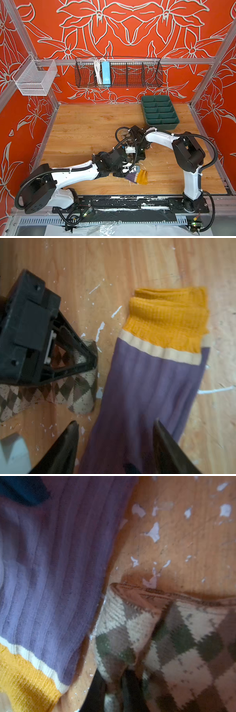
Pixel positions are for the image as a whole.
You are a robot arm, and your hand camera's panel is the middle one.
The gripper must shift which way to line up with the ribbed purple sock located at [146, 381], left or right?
Should be right.

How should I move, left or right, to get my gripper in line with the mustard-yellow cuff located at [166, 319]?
The answer is right.

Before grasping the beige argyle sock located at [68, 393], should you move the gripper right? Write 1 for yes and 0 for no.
0

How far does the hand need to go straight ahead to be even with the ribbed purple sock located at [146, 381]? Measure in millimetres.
Looks like 52 millimetres.

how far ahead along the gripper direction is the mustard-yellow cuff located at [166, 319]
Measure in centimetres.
Still 7.3 centimetres.

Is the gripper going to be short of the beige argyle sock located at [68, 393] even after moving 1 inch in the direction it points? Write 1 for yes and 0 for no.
1

